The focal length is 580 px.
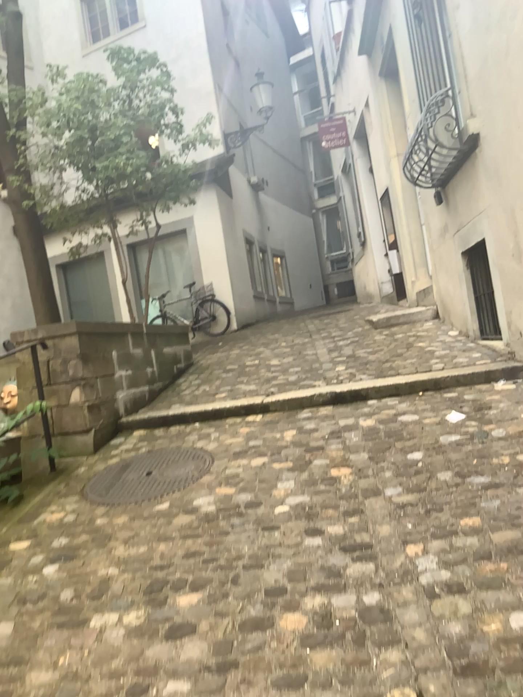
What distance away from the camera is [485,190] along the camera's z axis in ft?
12.8

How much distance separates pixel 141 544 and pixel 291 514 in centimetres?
64

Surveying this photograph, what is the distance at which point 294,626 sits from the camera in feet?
5.93

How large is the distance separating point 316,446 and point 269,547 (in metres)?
0.98

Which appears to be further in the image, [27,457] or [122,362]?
[122,362]

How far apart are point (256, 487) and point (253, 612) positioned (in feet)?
2.99

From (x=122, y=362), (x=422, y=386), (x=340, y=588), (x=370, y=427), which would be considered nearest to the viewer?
(x=340, y=588)

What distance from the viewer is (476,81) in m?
3.64

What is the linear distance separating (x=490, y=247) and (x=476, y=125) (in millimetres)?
813

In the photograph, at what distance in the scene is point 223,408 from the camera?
161 inches

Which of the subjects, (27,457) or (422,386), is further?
(422,386)

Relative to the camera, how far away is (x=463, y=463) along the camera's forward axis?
2666 mm

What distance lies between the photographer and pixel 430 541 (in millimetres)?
2123

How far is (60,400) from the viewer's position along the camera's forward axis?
12.6 ft

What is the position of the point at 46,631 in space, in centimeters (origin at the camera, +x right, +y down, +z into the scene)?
(-72, 98, 196)

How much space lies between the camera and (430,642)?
1654 millimetres

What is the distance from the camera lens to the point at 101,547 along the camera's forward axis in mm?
2463

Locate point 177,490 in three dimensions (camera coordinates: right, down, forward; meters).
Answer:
(-0.41, 0.74, 2.90)

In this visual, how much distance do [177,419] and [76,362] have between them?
2.59 ft

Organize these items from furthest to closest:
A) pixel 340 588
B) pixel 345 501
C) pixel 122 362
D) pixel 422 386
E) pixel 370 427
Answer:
pixel 122 362
pixel 422 386
pixel 370 427
pixel 345 501
pixel 340 588

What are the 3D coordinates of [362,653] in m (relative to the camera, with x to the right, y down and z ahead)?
(0.29, 0.89, 1.66)

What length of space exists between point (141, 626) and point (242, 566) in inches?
16.6
